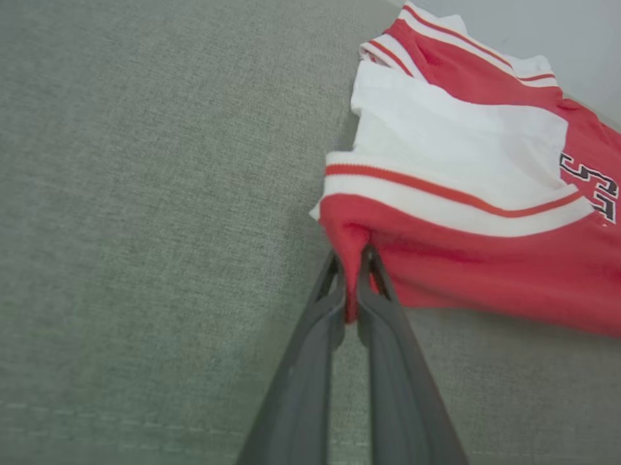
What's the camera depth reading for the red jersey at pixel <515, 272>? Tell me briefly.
I'd estimate 0.138 m.
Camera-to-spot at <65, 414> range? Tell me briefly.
It's 0.086 m away.
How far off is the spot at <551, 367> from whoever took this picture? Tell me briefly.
It's 0.132 m away.
